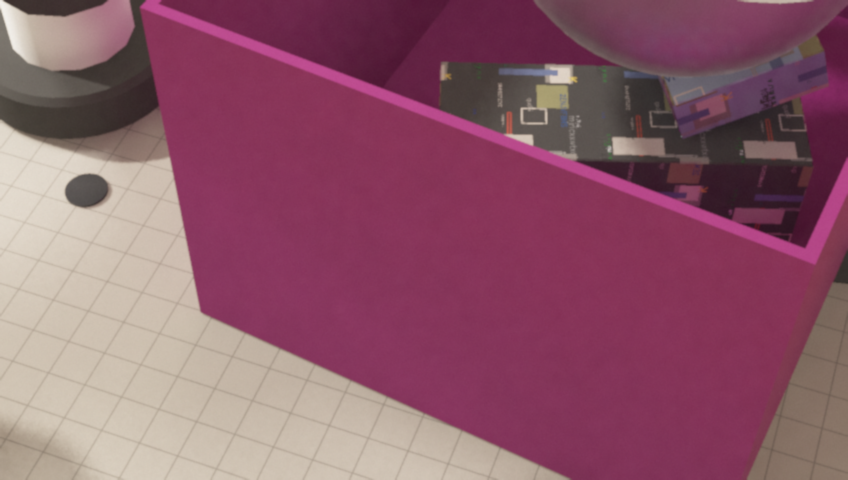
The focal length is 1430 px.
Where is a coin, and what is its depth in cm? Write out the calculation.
Location: (86, 190)
Edge pixels: (65, 190), (107, 190)
Size in pixels = 107 - 65 = 42 px
Physical size ≈ 2.5 cm
Depth = focal length · physical size / size in pixels = 1430 · 2.5 / 42 = 85.1 cm
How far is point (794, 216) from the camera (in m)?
0.790
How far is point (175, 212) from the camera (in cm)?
83.0
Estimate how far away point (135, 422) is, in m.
0.739
